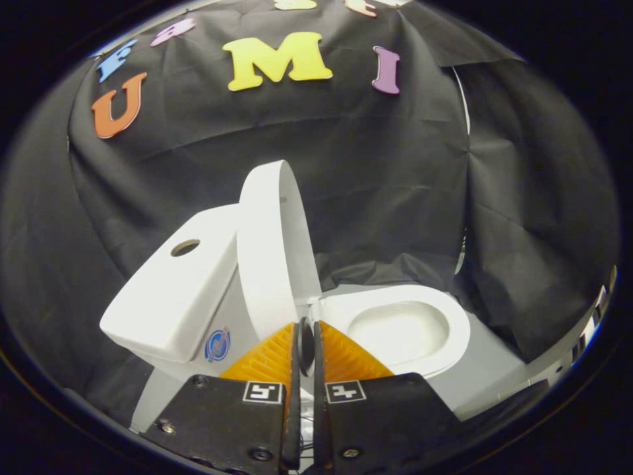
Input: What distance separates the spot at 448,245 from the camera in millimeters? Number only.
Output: 1090
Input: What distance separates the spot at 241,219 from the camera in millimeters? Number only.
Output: 149
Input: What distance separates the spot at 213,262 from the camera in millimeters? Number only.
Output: 224
